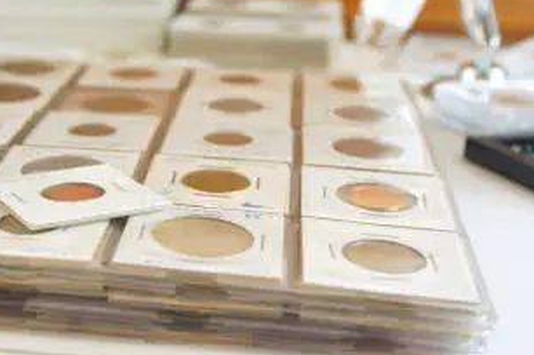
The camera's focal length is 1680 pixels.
Relative to the camera, the copper coin near (202, 237) sits at a depth of 19.9in.
Relative to the camera, the surface at (254, 319) sits at a depth of 18.6in.
Relative to the camera, the surface at (183, 288) sits at a depth of 18.8in.
Relative to the camera, the surface at (376, 7) sits at a depth of 31.0in.
Relative to the camera, the surface at (110, 315) sits at a depth of 18.8in.
Going straight from the surface at (376, 7) to the copper coin near (202, 237) covers 12.1in.
Straight-line distance, the surface at (254, 319) to the surface at (110, 315): 1.6in.
